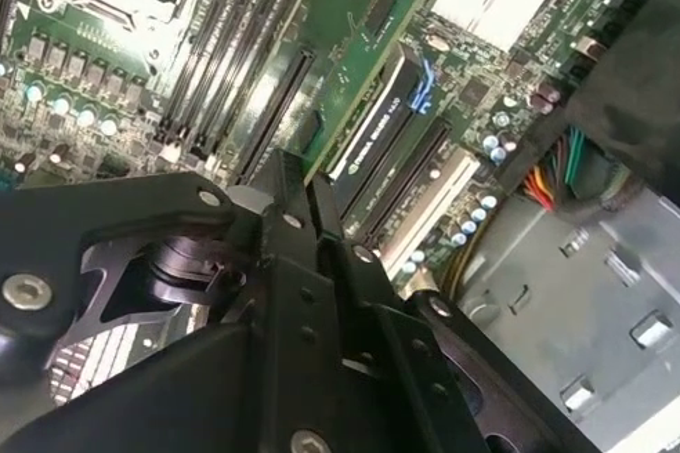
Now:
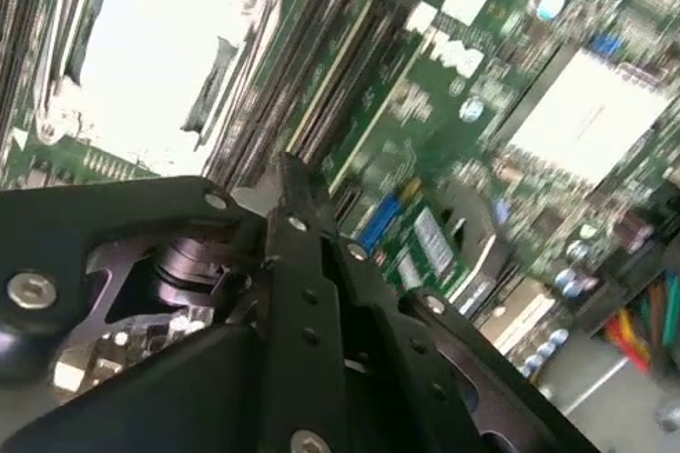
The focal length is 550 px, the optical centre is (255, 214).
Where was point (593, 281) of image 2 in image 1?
[513, 145]
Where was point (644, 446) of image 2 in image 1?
[550, 275]
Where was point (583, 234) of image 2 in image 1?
[506, 104]
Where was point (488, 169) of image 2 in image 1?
[420, 40]
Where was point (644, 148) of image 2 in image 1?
[551, 23]
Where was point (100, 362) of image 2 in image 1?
hidden
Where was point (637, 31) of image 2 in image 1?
out of view
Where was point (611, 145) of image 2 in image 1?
[518, 12]
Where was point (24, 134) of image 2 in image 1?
[26, 7]
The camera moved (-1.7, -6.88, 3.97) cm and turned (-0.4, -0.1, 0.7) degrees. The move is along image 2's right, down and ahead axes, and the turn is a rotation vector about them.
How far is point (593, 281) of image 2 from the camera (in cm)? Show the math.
In image 1: (513, 145)
Lens distortion: small
With the camera's turn undone = (513, 145) rotated by (0.4, 0.1, -0.7) degrees = (514, 138)
Parallax in y = 138 - 281 = -143 px
Pixels from centre = 138 - 214 = -76 px
Depth = (focal length * move down - pixels from centre * move ahead) / parallax = (550 * (-6.88) - (-76) * 3.97) / (-143) = (-3784 - (-301.72)) / (-143) = -3482.28 / (-143) = 24.4 cm
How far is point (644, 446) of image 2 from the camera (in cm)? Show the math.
In image 1: (550, 275)
Lens distortion: too large to triangulate
Depth by eye ~ 22.0 cm
